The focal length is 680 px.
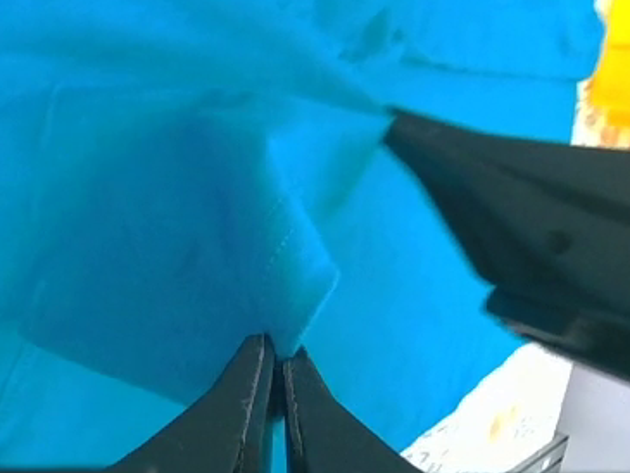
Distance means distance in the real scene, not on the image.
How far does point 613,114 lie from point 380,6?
0.392 m

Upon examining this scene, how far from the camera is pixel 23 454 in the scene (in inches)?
8.29

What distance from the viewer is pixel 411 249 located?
0.405 meters

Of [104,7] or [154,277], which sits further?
[104,7]

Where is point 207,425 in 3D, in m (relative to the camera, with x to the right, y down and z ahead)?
(-0.015, 0.026, 0.091)

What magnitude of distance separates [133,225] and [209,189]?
0.025 metres

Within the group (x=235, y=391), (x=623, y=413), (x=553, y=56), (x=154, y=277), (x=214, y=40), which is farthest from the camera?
(x=623, y=413)

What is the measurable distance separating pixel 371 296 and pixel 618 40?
1.257ft

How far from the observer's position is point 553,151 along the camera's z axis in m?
0.212

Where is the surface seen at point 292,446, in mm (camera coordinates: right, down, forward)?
(-3, 27, 85)

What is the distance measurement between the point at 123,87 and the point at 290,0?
0.289 feet

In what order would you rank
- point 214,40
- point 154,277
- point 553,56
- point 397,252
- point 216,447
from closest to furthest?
point 216,447, point 154,277, point 214,40, point 397,252, point 553,56

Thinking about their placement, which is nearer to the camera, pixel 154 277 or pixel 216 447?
pixel 216 447

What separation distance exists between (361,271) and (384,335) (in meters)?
0.056

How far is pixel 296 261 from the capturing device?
0.484ft

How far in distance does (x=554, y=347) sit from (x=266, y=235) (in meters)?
0.124

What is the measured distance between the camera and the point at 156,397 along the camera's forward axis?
0.842 feet

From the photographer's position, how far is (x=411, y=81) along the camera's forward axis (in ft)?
1.175

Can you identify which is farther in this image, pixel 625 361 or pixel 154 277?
pixel 625 361

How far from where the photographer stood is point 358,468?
0.255 feet

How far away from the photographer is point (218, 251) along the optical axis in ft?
0.530

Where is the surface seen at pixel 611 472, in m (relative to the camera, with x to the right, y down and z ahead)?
(0.364, 0.290, 0.831)

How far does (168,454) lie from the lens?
8.0cm
